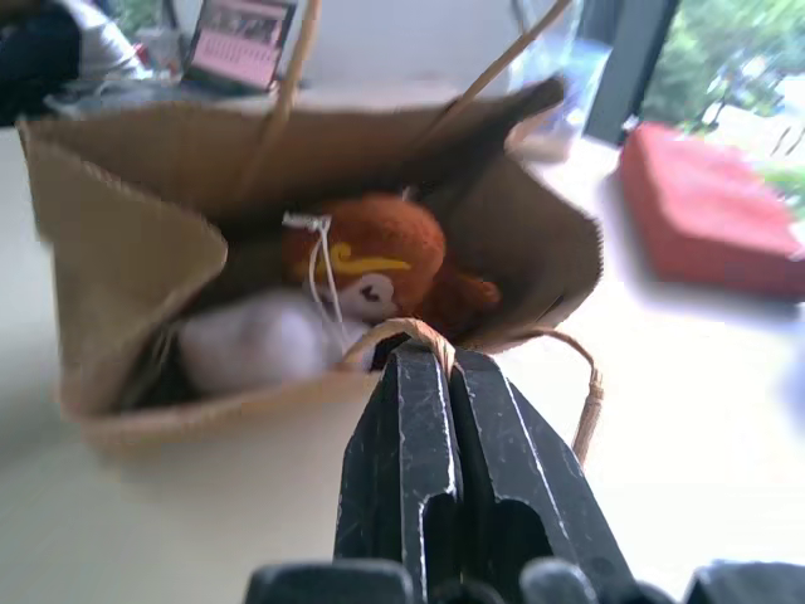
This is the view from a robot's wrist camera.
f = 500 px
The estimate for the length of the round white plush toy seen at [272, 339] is 69 millimeters.
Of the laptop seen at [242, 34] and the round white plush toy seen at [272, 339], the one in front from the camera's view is the round white plush toy.
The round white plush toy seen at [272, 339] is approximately 41 millimeters in width.
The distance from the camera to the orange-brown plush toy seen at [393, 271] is 231 millimeters.
